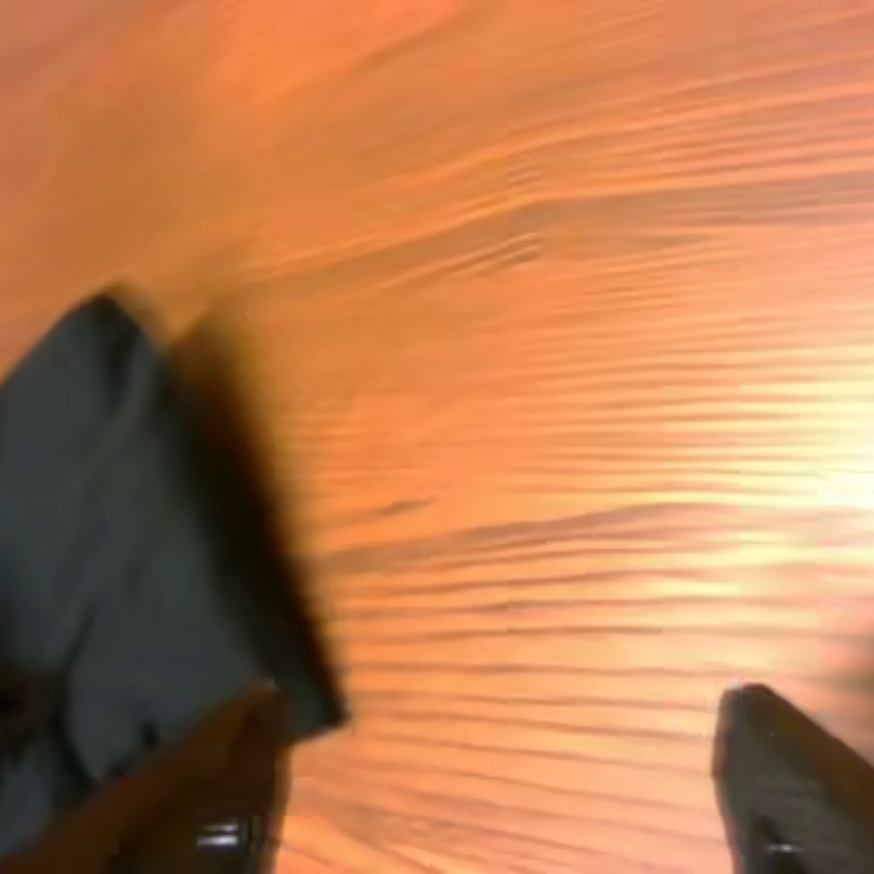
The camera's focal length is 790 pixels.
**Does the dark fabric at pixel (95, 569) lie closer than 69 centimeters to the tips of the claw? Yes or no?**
Yes.

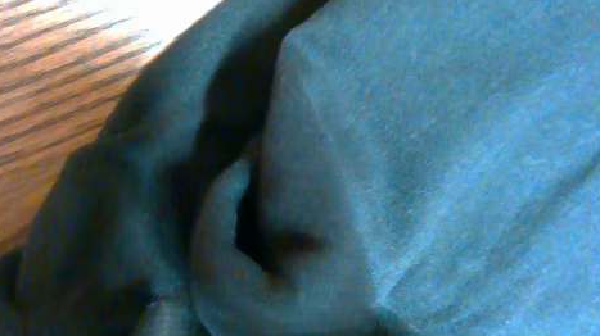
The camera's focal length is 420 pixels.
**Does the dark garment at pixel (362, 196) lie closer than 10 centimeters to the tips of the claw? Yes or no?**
Yes.

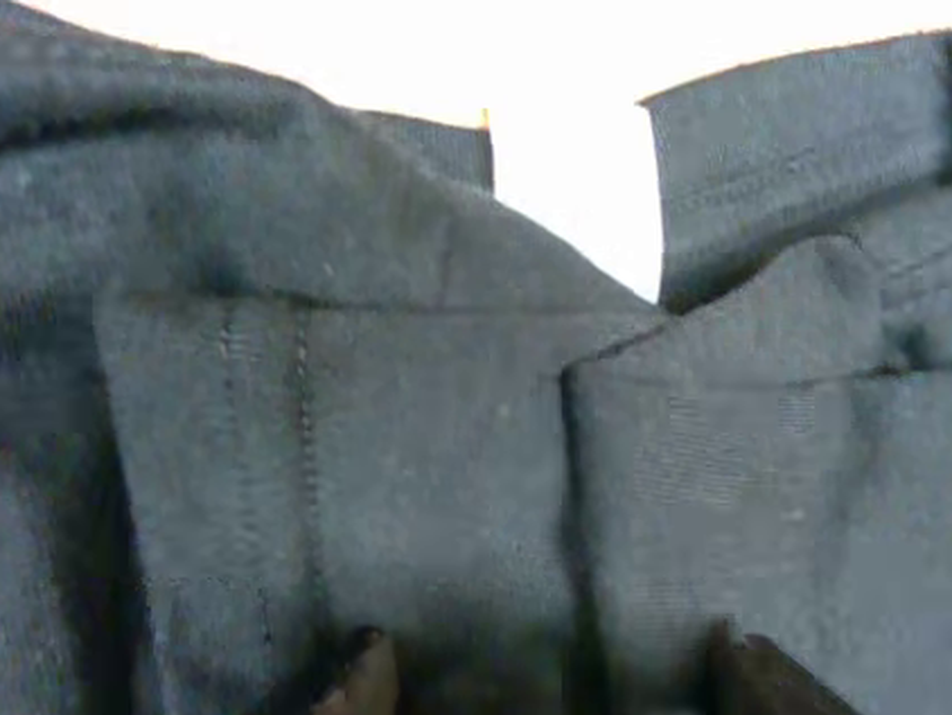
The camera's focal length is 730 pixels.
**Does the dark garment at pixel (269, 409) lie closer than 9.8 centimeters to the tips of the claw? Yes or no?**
Yes.

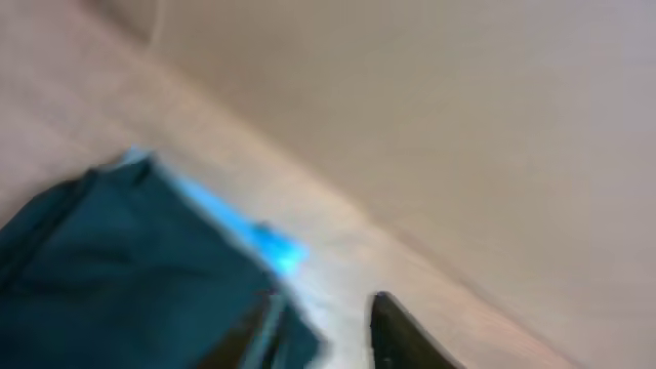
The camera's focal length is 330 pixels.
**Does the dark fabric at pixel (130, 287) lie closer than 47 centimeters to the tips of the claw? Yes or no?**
Yes.

